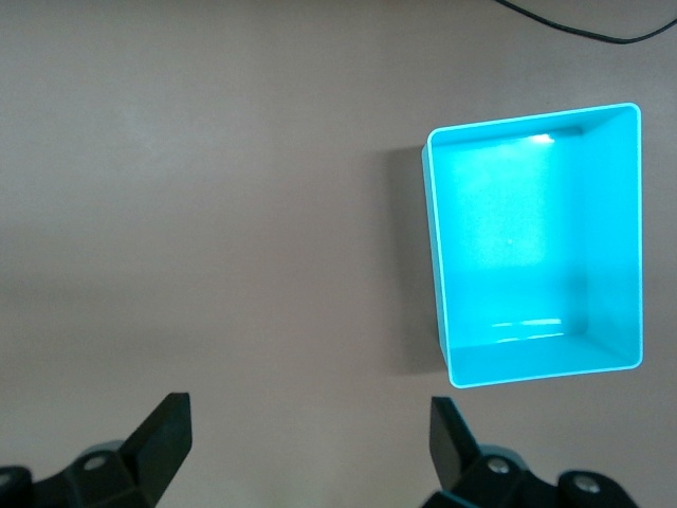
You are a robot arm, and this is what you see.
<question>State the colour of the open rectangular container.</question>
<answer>The container is bright cyan-blue.</answer>
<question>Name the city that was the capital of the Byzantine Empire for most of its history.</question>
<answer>Constantinople was the capital of the Byzantine Empire for most of its history.</answer>
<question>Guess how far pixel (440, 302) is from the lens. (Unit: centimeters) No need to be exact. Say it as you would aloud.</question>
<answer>fifty-five centimetres</answer>
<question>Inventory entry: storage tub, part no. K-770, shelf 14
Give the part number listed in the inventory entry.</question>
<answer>K-770</answer>
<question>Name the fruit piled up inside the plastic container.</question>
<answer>There is no fruit in the container; it is empty.</answer>
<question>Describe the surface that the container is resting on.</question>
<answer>It rests on a plain, smooth, greyish surface.</answer>
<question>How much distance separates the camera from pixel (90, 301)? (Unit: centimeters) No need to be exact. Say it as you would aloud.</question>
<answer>sixty-two centimetres</answer>
